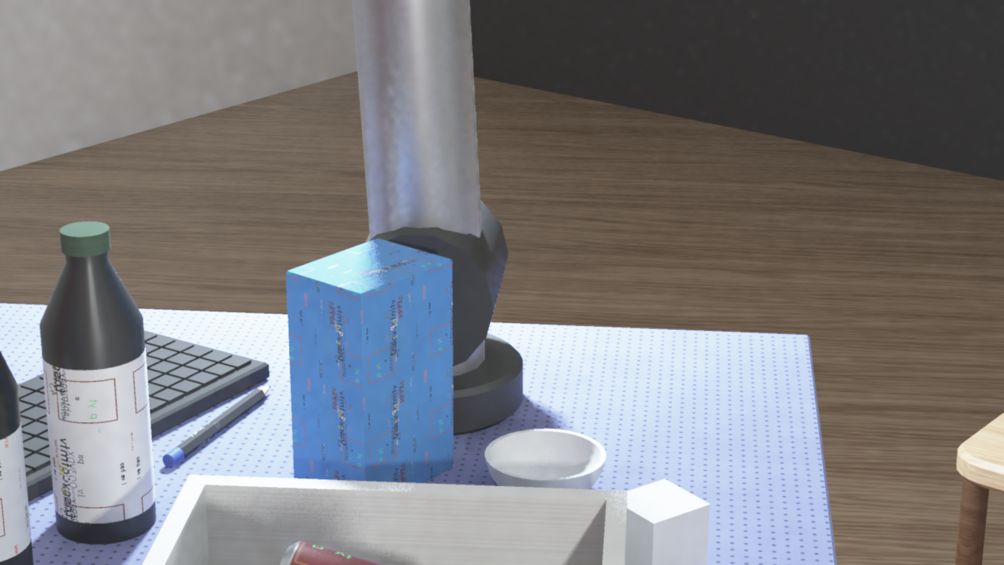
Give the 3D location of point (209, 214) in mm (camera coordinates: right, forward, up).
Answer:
(-642, 4288, 150)

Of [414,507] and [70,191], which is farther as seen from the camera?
[70,191]

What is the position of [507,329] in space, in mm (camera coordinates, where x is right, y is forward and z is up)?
(4, 1592, -38)

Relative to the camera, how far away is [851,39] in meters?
4.676

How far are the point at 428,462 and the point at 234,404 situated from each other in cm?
18.0

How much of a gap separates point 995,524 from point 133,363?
1.968 metres

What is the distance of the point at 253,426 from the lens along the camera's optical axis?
55.58 inches

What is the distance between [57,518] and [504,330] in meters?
0.457

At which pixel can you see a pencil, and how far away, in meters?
(214, 427), 1.390 meters

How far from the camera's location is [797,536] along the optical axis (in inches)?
49.31

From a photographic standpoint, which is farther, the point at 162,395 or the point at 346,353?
the point at 162,395

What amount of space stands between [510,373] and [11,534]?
0.412 meters

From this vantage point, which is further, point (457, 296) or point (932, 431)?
point (932, 431)

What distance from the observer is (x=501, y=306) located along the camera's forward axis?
3.755 meters

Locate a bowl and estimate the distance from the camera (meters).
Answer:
(545, 459), 1.333 meters

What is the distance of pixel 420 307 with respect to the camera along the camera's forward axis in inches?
50.39

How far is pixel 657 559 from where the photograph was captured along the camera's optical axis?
1.180 m

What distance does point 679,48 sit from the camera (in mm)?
4990

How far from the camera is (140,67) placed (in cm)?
486.4
